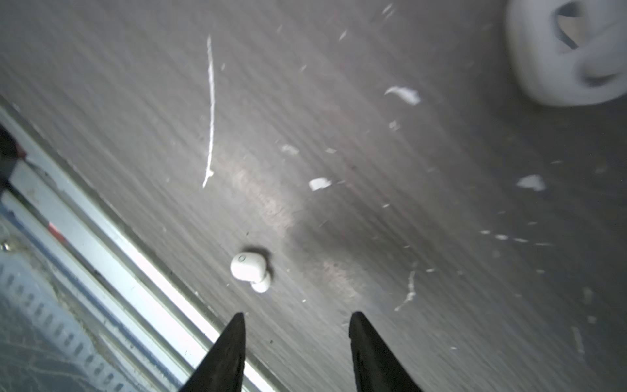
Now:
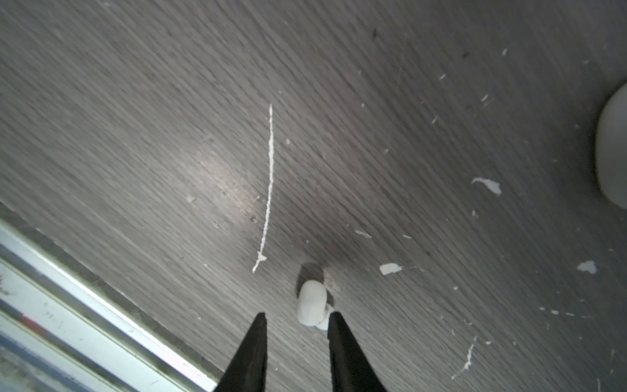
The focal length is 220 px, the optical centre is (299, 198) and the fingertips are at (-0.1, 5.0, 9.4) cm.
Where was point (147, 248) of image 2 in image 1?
[126, 164]
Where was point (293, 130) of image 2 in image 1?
[226, 56]
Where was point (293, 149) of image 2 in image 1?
[227, 72]
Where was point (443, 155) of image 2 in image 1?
[356, 68]
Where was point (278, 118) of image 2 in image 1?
[214, 48]
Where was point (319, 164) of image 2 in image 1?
[249, 84]
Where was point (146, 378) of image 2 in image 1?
[127, 284]
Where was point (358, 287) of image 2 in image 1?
[290, 203]
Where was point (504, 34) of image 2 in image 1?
out of view
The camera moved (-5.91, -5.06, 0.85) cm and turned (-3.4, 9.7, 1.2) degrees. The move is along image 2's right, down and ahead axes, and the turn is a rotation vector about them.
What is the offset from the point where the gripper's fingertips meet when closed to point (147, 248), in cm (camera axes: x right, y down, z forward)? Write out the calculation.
In image 1: (126, 164)
Lens distortion: small
With the camera's turn undone = (126, 164) rotated by (3.4, -9.7, -1.2) degrees = (52, 148)
Disparity in y = 148 − 248 = -100 px
Pixels from centre = 148 − 198 = -50 px
Depth = (focal length × move down − pixels from centre × move ahead) / disparity = (220 × (-5.06) − (-50) × 0.85) / (-100) = (-1113.2 − (-42.5)) / (-100) = -1070.7 / (-100) = 10.7 cm
Right of the camera = (x − centre x) × depth / focal length = (147 − 299) × 10.7 / 220 = -7.4 cm
Down from the camera = (y − centre y) × depth / focal length = (248 − 198) × 10.7 / 220 = 2.4 cm
Offset = (right, down, depth) − fingertips = (-7.4, 2.4, 10.7) − (-0.1, 5.0, 9.4) = (-7.3, -2.6, 1.3) cm
Would closing now pinch that exact spot? no
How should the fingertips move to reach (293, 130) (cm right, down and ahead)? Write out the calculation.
In image 1: (226, 56)
Lens distortion: small
With the camera's turn undone = (226, 56) rotated by (3.4, -9.7, -1.2) degrees = (174, 27)
Disparity in x = 174 − 293 = -119 px
Pixels from centre = 174 − 299 = -125 px
Depth = (focal length × move right − pixels from centre × move ahead) / disparity = (220 × (-5.91) − (-125) × 0.85) / (-119) = (-1300.2 − (-106.25)) / (-119) = -1193.95 / (-119) = 10.0 cm
Right of the camera ≈ -0.3 cm
Down from the camera ≈ -2.9 cm
Offset = (right, down, depth) − fingertips = (-0.3, -2.9, 10.0) − (-0.1, 5.0, 9.4) = (-0.2, -7.9, 0.6) cm
Would closing now pinch that exact spot? no
